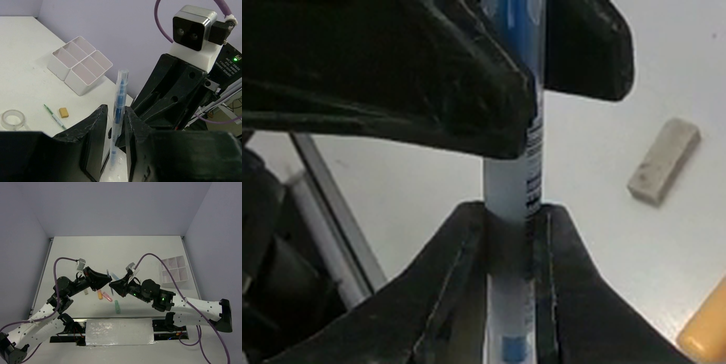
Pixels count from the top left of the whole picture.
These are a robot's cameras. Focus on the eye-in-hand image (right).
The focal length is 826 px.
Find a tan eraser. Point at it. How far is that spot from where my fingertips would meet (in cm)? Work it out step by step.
Where the fingertips would meet: pixel (510, 226), depth ≈ 14.9 cm
Tan eraser: pixel (664, 159), depth ≈ 48.9 cm
Ahead = object depth − fingertip depth = 48.9 − 14.9 = 34.0 cm
Right of the fingertips ≈ 7.7 cm
Down from the fingertips ≈ 0.4 cm
Straight-line distance = √(ahead² + right² + down²) = √(34.0² + 7.7² + 0.4²) = 34.9 cm
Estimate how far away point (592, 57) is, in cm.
13.6
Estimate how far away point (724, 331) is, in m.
0.41
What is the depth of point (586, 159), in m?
0.52
